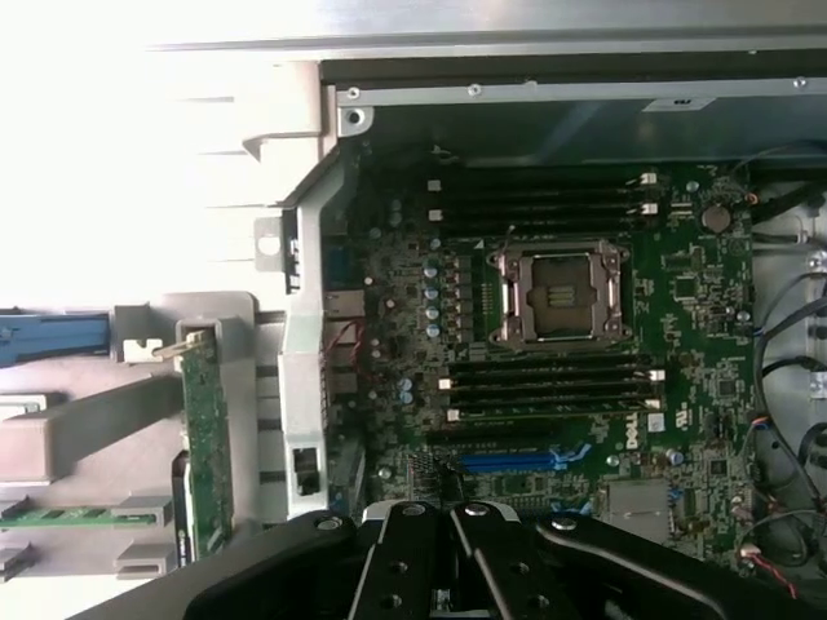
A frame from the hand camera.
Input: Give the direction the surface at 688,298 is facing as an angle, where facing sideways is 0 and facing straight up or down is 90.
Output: About 88 degrees
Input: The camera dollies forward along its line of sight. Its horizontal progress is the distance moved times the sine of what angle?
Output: About 1 degree
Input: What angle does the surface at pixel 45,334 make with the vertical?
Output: About 0 degrees
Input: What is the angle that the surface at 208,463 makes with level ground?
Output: About 90 degrees
